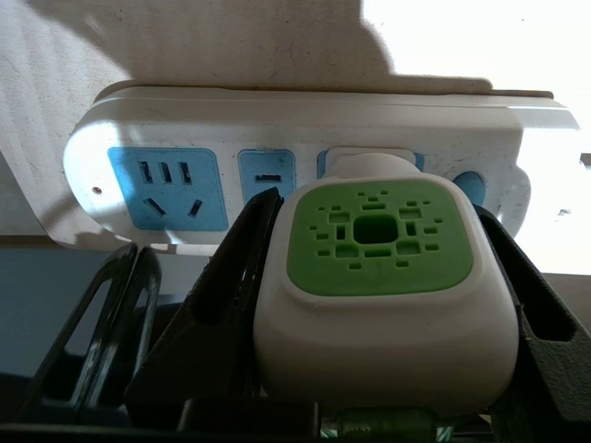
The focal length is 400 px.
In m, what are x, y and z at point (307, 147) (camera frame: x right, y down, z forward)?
(0.004, -0.023, 0.124)

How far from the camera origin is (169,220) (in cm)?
14.6

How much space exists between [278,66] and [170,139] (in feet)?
0.138

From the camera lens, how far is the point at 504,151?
0.390ft

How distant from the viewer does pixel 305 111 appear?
0.126m

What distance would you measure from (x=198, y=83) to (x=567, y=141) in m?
0.121

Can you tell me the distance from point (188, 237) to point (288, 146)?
0.054 m

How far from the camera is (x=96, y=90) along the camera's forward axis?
0.148 meters

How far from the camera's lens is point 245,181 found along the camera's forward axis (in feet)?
0.436

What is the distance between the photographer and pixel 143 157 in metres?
0.131

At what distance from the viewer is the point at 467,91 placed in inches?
5.14

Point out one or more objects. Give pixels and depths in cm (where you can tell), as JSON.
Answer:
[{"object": "power strip", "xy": [197, 132], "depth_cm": 12.5}, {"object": "round blue button", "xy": [469, 187]}]

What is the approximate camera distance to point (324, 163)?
127 millimetres

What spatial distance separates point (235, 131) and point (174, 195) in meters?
0.033

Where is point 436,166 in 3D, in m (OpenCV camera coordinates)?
(0.045, -0.018, 0.124)
